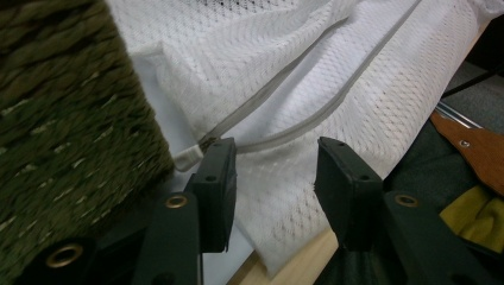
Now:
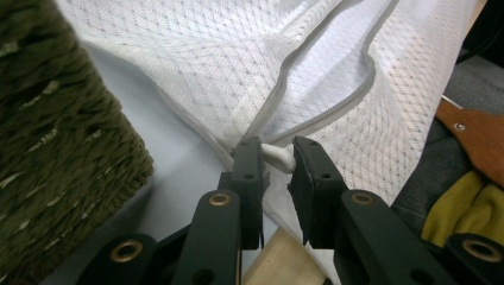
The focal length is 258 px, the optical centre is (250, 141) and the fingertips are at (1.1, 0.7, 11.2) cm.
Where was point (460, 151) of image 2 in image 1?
[465, 166]
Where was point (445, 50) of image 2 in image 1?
[435, 83]
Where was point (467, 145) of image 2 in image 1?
[472, 161]
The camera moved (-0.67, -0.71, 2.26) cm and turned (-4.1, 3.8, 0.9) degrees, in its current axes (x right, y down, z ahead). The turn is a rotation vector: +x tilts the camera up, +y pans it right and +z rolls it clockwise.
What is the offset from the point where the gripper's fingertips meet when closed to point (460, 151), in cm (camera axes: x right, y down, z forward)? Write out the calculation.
Match in image 1: (465, 166)
Lens distortion: small
Corrected for the turn = (465, 166) rotated by (4.1, -3.8, -0.9) degrees = (437, 144)
Parallax in x = 437 - 460 = -23 px
Pixels from centre = 437 - 250 = 187 px
Depth = (focal length · move right - pixels from centre · move ahead) / parallax = (258 · (-0.67) - 187 · 2.26) / (-23) = (-172.86 - 422.62) / (-23) = -595.48 / (-23) = 25.9 cm
Right of the camera ≈ 21.3 cm
Down from the camera ≈ 1.0 cm
Offset = (right, down, depth) - fingertips = (21.3, 1.0, 25.9) - (1.1, 0.7, 11.2) = (20.2, 0.3, 14.7) cm
Between the fingers? no
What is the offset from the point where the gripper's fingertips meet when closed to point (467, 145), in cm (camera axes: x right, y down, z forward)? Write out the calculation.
Match in image 1: (472, 161)
Lens distortion: small
Corrected for the turn = (472, 161) rotated by (4.1, -3.8, -0.9) degrees = (443, 139)
Parallax in x = 443 - 467 = -24 px
Pixels from centre = 443 - 250 = 193 px
Depth = (focal length · move right - pixels from centre · move ahead) / parallax = (258 · (-0.67) - 193 · 2.26) / (-24) = (-172.86 - 436.18) / (-24) = -609.04 / (-24) = 25.4 cm
Right of the camera ≈ 21.6 cm
Down from the camera ≈ 0.4 cm
Offset = (right, down, depth) - fingertips = (21.6, 0.4, 25.4) - (1.1, 0.7, 11.2) = (20.5, -0.3, 14.2) cm
Between the fingers? no
